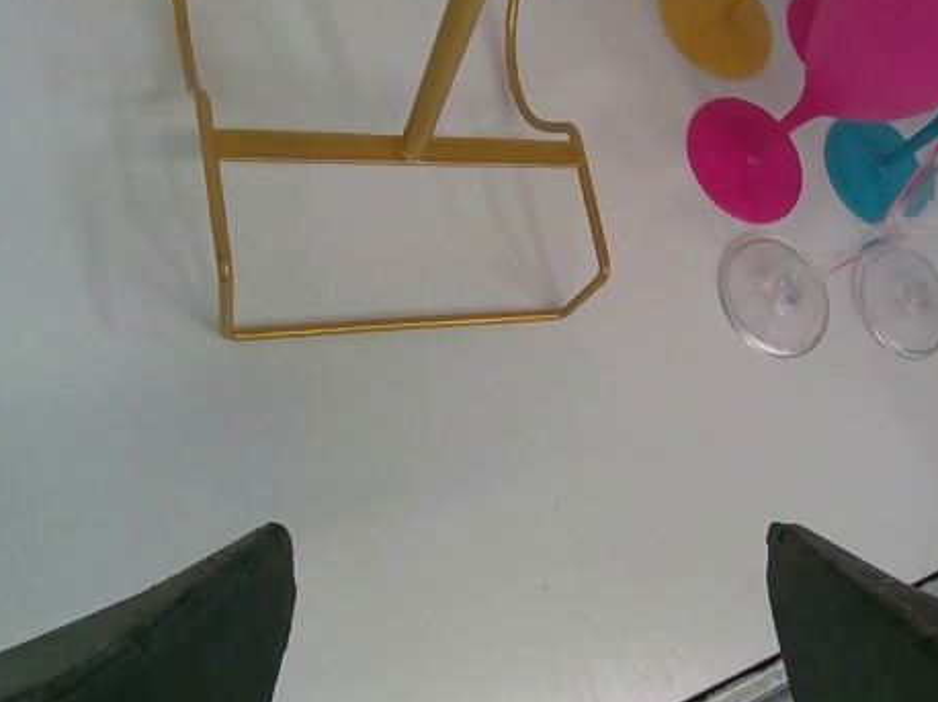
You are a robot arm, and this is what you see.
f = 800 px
> Right or left: which way to slide the gripper toward the gold rack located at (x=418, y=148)?
A) right
B) left
B) left
> What's the depth of the gold rack in this frame?
A) 129.3 cm
B) 62.1 cm
C) 29.8 cm
D) 14.3 cm
C) 29.8 cm
